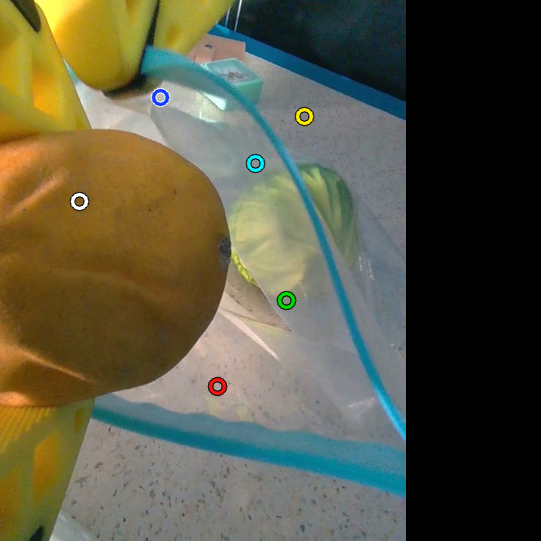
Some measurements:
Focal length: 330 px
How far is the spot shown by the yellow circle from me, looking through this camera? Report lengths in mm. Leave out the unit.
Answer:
426
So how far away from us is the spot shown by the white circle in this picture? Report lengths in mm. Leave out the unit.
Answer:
56
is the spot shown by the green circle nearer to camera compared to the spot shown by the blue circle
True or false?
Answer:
True
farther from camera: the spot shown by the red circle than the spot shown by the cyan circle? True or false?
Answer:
False
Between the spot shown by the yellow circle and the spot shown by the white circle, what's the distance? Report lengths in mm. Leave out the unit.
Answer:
444
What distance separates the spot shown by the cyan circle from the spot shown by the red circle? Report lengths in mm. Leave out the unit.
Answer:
232
